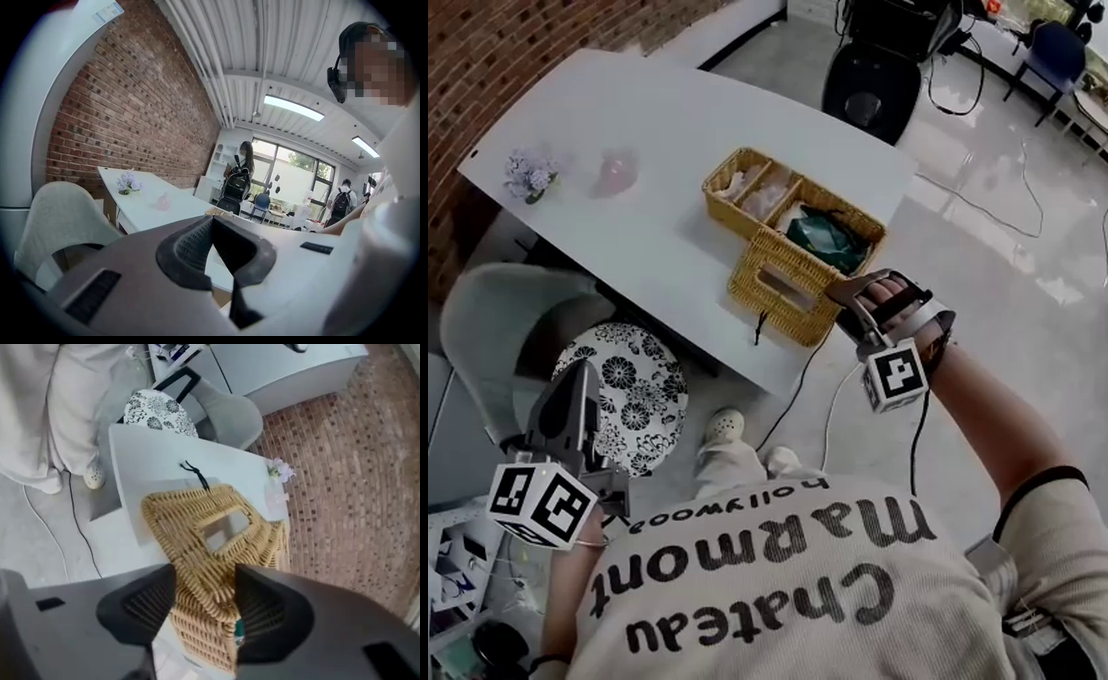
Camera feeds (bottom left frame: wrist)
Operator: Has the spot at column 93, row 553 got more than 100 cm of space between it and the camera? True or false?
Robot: false
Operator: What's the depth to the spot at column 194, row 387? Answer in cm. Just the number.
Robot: 56.5
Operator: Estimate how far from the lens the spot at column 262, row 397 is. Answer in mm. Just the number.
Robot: 693
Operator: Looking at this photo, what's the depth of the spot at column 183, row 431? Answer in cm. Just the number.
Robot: 65.1
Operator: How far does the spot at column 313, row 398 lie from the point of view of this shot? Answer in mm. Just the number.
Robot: 751
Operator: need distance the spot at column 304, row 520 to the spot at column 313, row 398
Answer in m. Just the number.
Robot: 1.136
